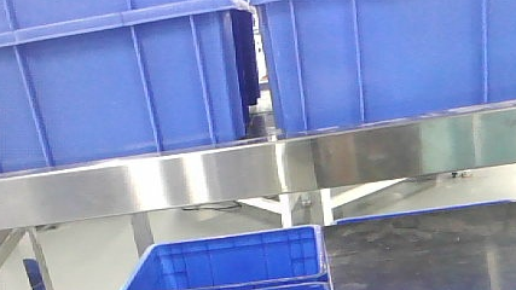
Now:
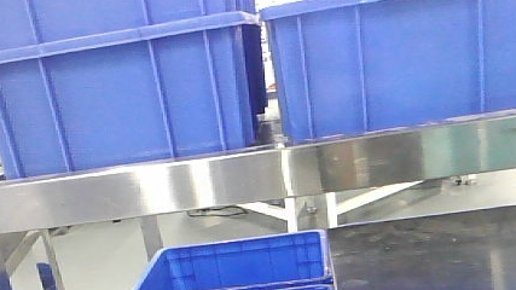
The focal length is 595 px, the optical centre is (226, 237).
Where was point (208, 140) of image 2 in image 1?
[196, 133]
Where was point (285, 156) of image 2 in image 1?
[279, 149]
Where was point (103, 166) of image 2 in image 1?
[84, 160]
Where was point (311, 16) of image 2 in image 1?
[304, 0]
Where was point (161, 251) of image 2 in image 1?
[152, 248]
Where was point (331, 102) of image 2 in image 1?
[326, 92]
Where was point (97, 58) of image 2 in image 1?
[77, 46]
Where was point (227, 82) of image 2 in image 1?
[216, 71]
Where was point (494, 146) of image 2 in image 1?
[499, 139]
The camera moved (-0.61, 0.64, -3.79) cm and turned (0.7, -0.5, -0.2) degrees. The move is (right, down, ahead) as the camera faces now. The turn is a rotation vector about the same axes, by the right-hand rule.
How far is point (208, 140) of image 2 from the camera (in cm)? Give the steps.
Same point in image 1: (196, 133)
Lens distortion: small
With the camera's turn undone = (196, 133) rotated by (-0.7, 0.5, 0.2) degrees = (202, 140)
Parallax in x = 202 - 208 = -6 px, too small to triangulate
Depth by eye ≈ 72.3 cm
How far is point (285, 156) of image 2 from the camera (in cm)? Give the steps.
Same point in image 1: (279, 149)
Lens distortion: small
With the camera's turn undone = (279, 149) rotated by (-0.7, 0.5, 0.2) degrees = (284, 157)
Parallax in x = 284 - 285 = -1 px, too small to triangulate
Depth by eye ≈ 67.2 cm
